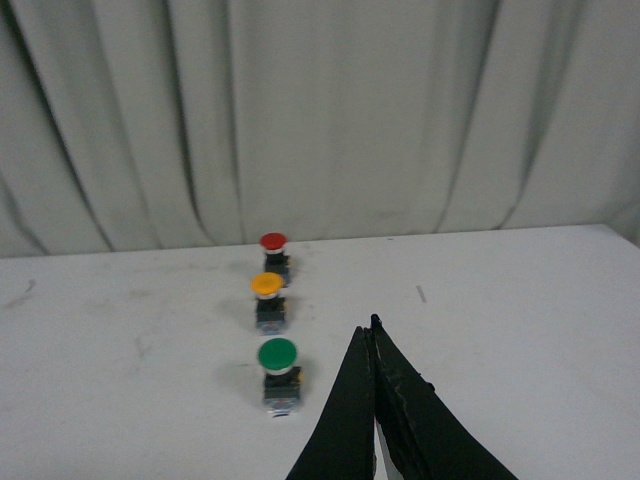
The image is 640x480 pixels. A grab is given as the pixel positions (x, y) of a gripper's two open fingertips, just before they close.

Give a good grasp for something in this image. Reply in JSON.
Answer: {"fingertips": [[244, 305], [292, 298]]}

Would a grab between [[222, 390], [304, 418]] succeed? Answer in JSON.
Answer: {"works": false, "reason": "misses"}

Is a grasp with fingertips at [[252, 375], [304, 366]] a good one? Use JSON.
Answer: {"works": true}

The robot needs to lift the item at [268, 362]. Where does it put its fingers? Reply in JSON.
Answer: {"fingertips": [[249, 378], [308, 368]]}

